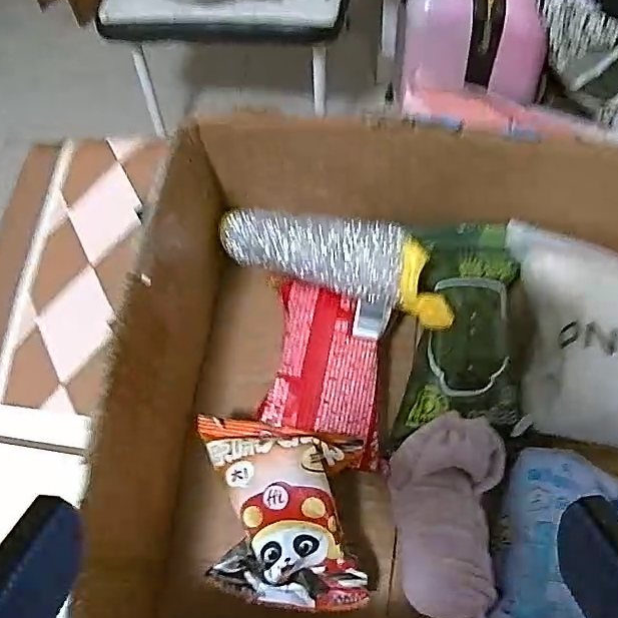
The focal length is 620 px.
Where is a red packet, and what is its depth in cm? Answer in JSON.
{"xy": [327, 367], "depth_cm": 29.5}
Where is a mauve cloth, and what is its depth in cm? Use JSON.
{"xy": [447, 527], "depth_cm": 26.0}
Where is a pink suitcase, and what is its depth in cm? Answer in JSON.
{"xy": [474, 14], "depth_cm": 77.6}
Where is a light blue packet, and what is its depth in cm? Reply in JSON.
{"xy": [543, 534], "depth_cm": 25.4}
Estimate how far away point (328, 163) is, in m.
0.299
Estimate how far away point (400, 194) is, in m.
0.313
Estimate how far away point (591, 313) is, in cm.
26.8
